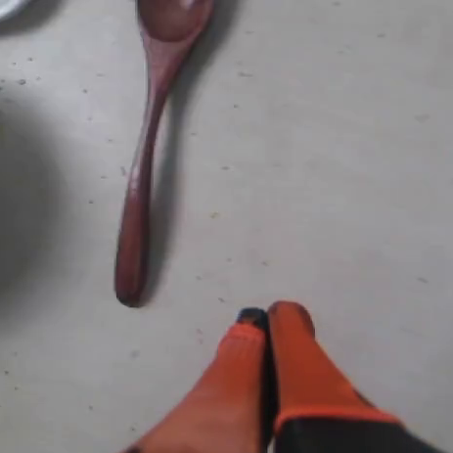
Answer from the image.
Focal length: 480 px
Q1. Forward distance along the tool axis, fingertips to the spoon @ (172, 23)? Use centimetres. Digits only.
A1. 15.0

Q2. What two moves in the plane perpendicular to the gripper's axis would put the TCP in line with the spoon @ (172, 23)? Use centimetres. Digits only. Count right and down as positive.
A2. (-4.4, -7.8)

